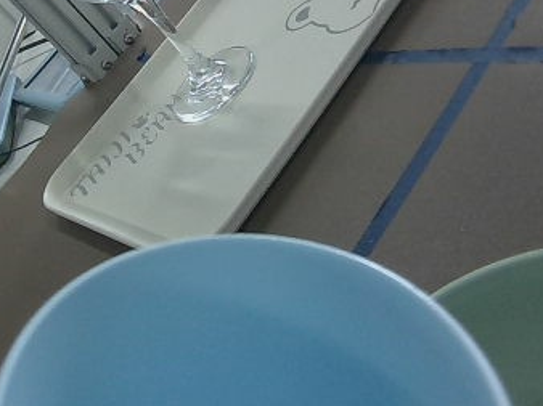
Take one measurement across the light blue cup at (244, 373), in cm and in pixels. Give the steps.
Real span: about 8.6 cm
Opposite edges: (0, 373), (494, 373)
Apparent span = 494 - 0 = 494 px
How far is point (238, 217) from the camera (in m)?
0.394
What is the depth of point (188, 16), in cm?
61.8
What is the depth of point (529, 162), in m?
0.307
